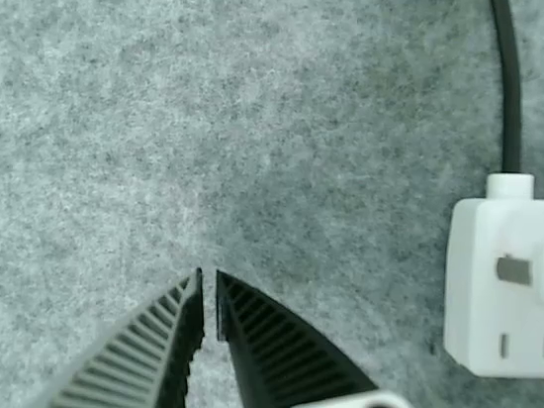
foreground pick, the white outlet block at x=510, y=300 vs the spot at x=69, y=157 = the white outlet block at x=510, y=300
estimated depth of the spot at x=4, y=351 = 144 mm
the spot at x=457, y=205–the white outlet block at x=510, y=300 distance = 31 mm
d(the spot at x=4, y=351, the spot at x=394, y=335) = 127 mm
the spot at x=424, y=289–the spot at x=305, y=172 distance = 52 mm
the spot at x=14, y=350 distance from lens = 144 mm
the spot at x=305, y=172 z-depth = 141 mm
